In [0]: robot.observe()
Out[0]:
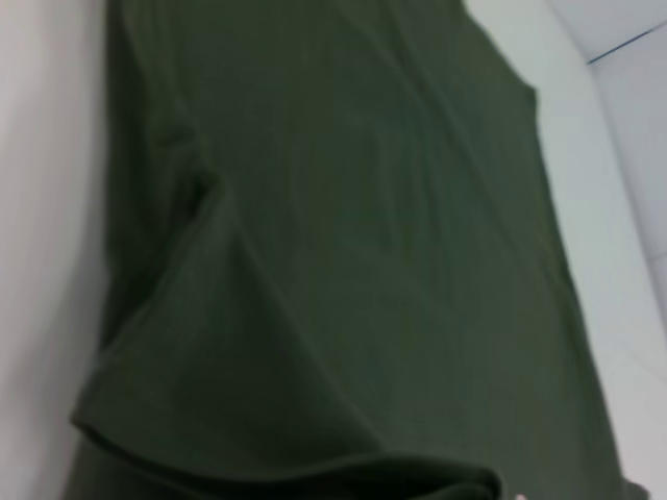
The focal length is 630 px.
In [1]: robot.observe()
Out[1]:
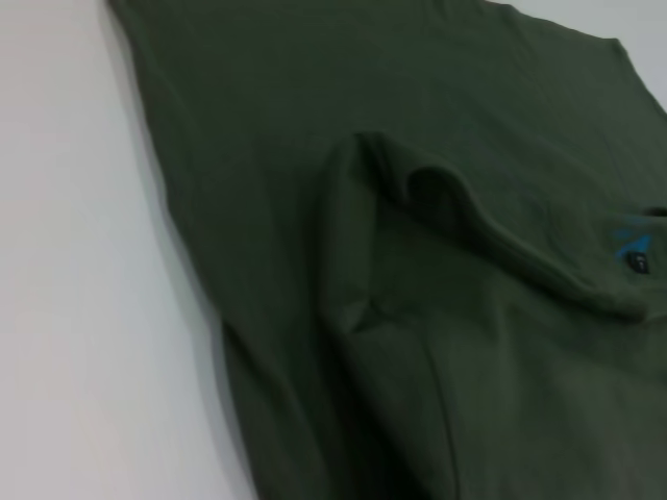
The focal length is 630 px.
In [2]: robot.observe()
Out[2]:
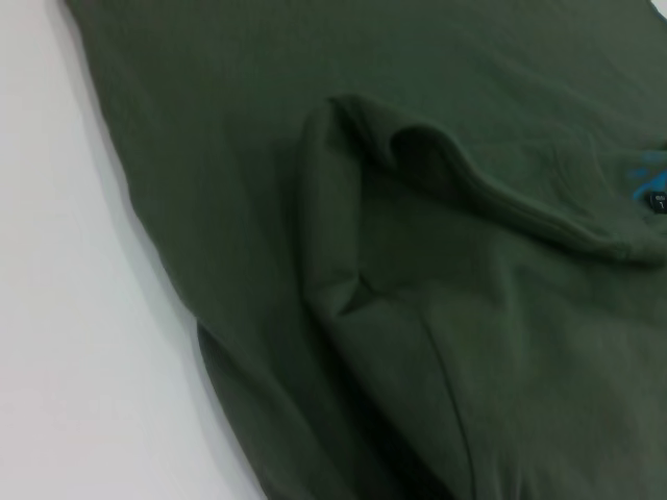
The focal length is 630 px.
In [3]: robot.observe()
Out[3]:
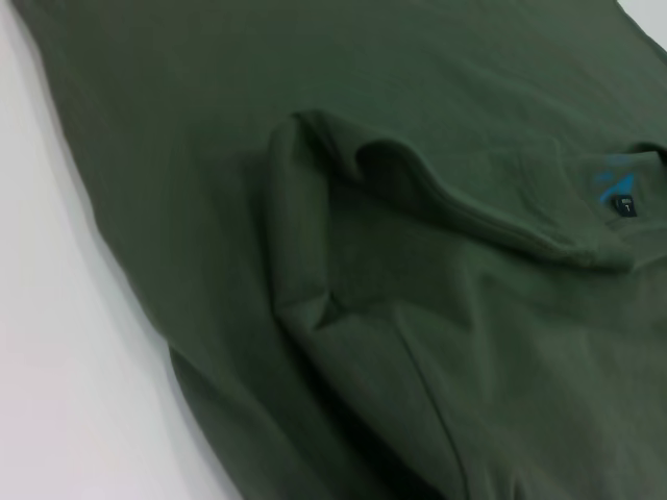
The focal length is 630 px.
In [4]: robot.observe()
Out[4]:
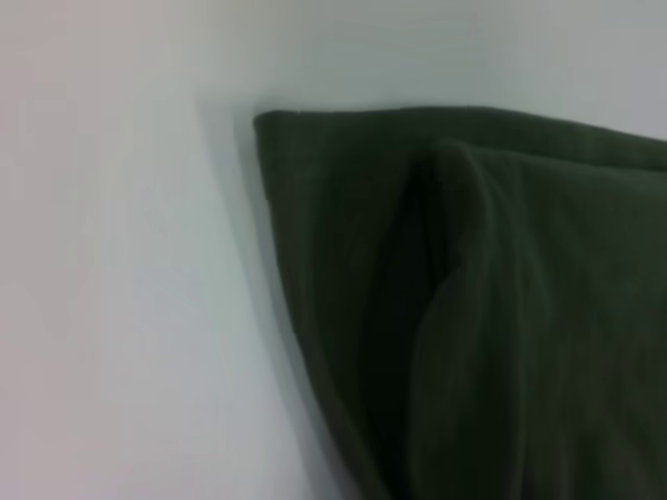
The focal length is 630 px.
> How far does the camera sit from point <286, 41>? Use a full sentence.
The camera is separated from point <286, 41> by 18.4 cm.
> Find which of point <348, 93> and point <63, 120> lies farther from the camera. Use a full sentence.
When point <348, 93> and point <63, 120> are compared by camera distance, the farther is point <348, 93>.
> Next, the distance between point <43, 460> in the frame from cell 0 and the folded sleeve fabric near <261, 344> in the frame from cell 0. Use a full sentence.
The segment joining point <43, 460> in the frame from cell 0 and the folded sleeve fabric near <261, 344> in the frame from cell 0 has a length of 8.6 cm.
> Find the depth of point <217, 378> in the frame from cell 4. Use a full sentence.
Looking through the camera, point <217, 378> in the frame from cell 4 is about 16.0 cm away.
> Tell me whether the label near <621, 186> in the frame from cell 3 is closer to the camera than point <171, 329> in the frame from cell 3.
No.
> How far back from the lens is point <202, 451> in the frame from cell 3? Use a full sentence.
Point <202, 451> in the frame from cell 3 has a depth from the camera of 19.4 cm.
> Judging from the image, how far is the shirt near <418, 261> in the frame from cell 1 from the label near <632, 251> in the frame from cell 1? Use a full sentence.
Measured in 3D, the distance from the shirt near <418, 261> in the frame from cell 1 to the label near <632, 251> in the frame from cell 1 is 17.7 cm.
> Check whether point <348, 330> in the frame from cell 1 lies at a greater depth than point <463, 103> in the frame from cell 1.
No.
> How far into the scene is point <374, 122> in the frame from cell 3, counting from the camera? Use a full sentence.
Along the camera's viewing axis, point <374, 122> in the frame from cell 3 is 32.0 cm out.
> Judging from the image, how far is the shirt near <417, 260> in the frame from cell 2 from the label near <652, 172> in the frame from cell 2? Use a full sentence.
The shirt near <417, 260> in the frame from cell 2 and the label near <652, 172> in the frame from cell 2 are 19.4 cm apart.
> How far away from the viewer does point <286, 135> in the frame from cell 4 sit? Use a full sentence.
Measured from the camera, point <286, 135> in the frame from cell 4 is 17.8 cm away.
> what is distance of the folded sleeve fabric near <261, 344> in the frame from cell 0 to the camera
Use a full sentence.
The estimated depth of the folded sleeve fabric near <261, 344> in the frame from cell 0 from the camera is 23.3 cm.
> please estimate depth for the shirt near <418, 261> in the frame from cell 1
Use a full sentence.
The camera depth at the shirt near <418, 261> in the frame from cell 1 is 28.6 cm.
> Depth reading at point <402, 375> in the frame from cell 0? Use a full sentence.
The depth of point <402, 375> in the frame from cell 0 is 30.7 cm.
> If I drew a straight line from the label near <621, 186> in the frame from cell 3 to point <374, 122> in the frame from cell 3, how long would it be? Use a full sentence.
A string stretched from the label near <621, 186> in the frame from cell 3 to point <374, 122> in the frame from cell 3 would measure 15.9 cm.
